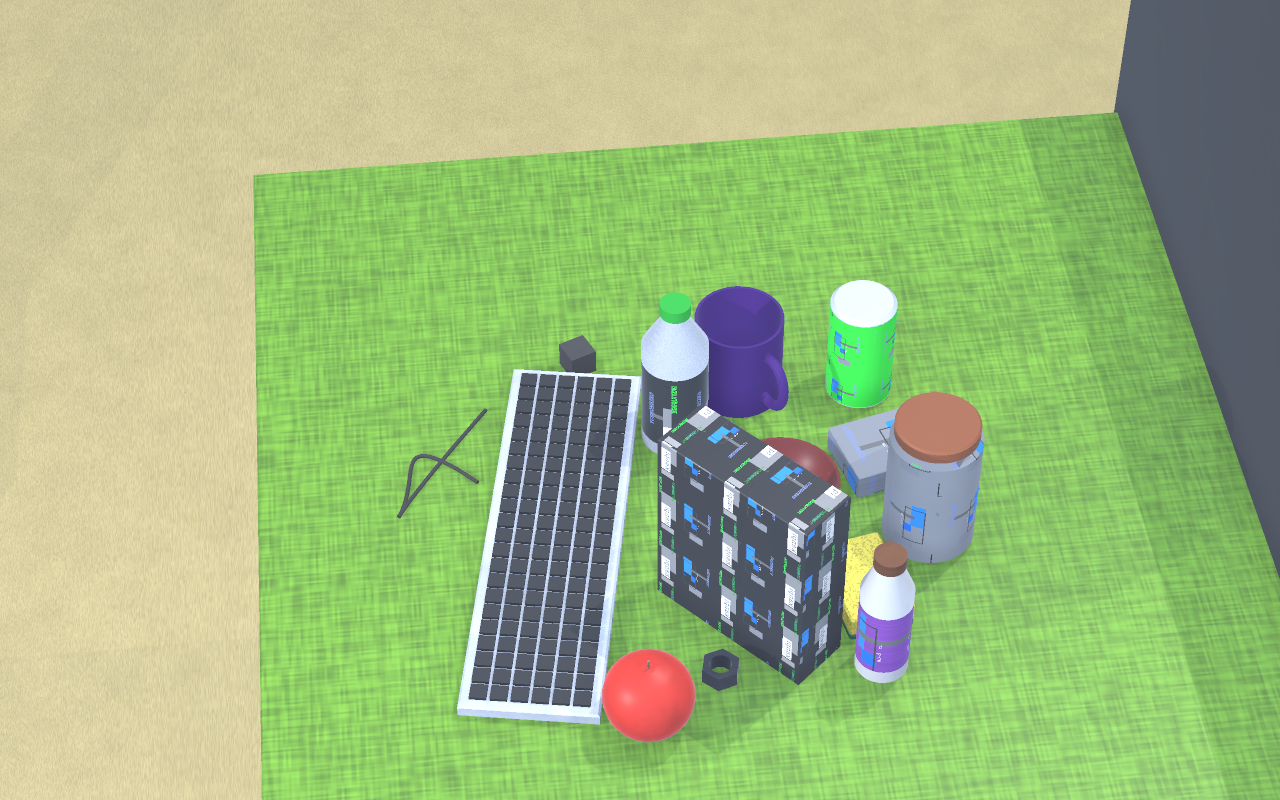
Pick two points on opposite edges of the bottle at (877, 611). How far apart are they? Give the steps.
Physical size ≈ 4.9 cm
Edge pixels: (858, 610), (912, 614)
Size in the image = √((912 − 858)² + (614 − 610)²) = 54 px
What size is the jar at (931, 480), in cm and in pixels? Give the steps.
Physical size ≈ 16.7 cm
Edge pixels: (922, 561), (942, 393)
Size in the image = √((942 − 922)² + (561 − 393)²) = 169 px
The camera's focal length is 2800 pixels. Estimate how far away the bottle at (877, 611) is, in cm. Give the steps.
Distance from the camera = focal length × physical size ÷ size in the image = 2800 × 4.9 ÷ 54 = 254.1 cm
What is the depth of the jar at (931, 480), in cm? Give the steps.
Distance from the camera = focal length × physical size ÷ size in the image = 2800 × 16.7 ÷ 169 = 276.7 cm
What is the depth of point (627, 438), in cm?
276.0
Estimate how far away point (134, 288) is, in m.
4.165
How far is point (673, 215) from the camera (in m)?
3.009
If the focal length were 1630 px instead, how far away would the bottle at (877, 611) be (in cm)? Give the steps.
Distance from the camera = focal length × physical size ÷ size in the image = 1630 × 4.9 ÷ 54 = 147.9 cm
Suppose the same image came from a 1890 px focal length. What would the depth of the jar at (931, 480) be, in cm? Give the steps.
Distance from the camera = focal length × physical size ÷ size in the image = 1890 × 16.7 ÷ 169 = 186.8 cm
